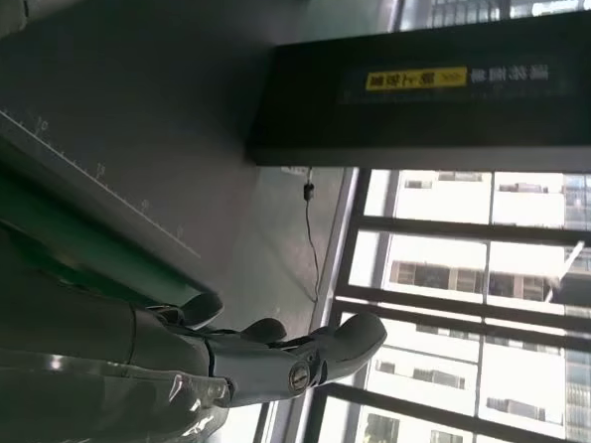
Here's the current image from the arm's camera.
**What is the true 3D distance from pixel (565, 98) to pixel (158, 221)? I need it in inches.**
That's roughly 12.8 inches.

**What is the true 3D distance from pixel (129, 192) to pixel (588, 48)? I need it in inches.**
That's roughly 14.4 inches.

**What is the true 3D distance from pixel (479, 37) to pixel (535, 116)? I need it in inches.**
That's roughly 3.7 inches.

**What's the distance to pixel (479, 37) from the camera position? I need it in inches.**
The camera is 15.0 inches from pixel (479, 37).

